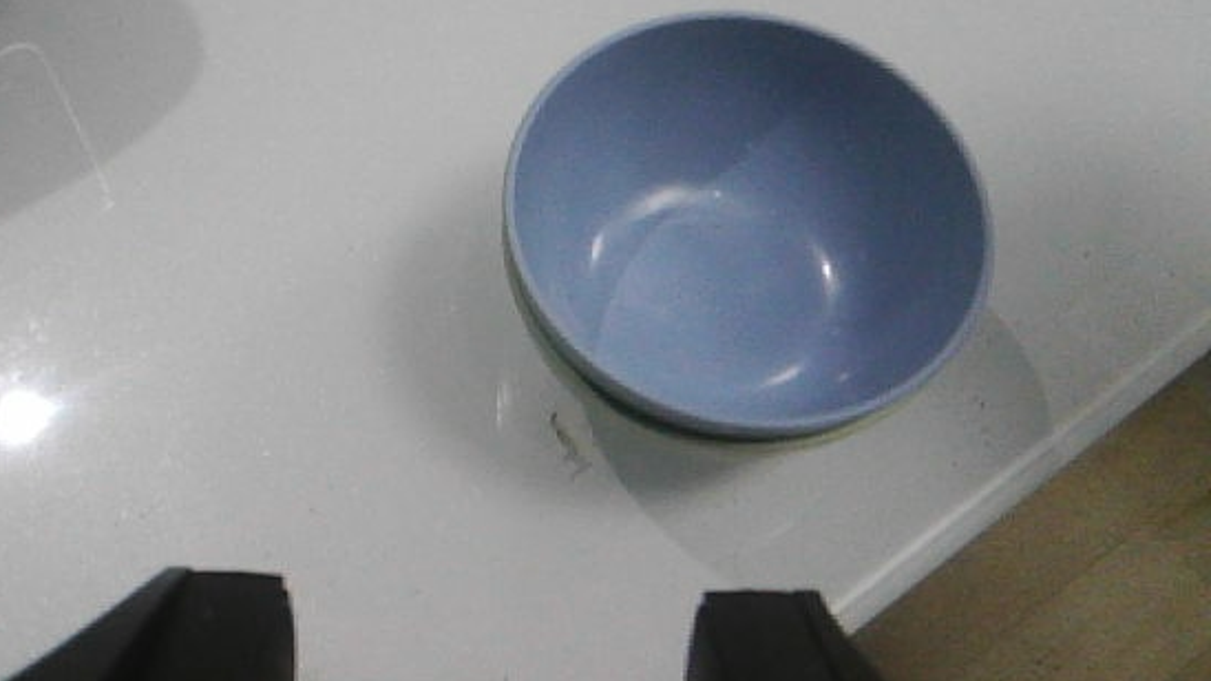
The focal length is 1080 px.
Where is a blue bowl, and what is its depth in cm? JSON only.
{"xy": [748, 213], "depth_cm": 35.9}
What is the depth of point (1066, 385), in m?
0.36
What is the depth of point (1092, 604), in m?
1.10
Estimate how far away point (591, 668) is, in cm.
31.9
